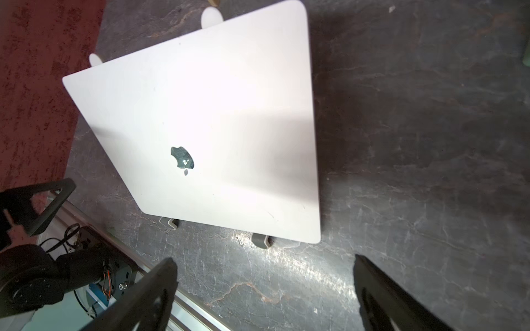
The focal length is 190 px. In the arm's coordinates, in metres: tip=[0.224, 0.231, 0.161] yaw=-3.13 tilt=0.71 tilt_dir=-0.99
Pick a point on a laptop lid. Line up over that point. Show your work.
Laptop lid: at (201, 115)
Spot straight below the gripper: (308, 225)
Error right in the image ≈ -0.089 m
Error up in the image ≈ 0.104 m
Image right, in the arm's axes = (cos(yaw), sin(yaw)) = (cos(-3.13), sin(-3.13)) = (-1.000, -0.012)
Image up, in the arm's axes = (-sin(yaw), cos(yaw)) = (0.012, -1.000)
Move = error right × image right + error up × image up = -0.089 × (-1.000, -0.012) + 0.104 × (0.012, -1.000) = (0.090, -0.103) m
Goal = tip + move = (0.224, 0.231) + (0.090, -0.103) = (0.314, 0.128) m
Length of the move = √(0.090² + (-0.103)²) = 0.137 m
Lined up already (within 0.02 m)? 0.137 ≥ 0.02, so no
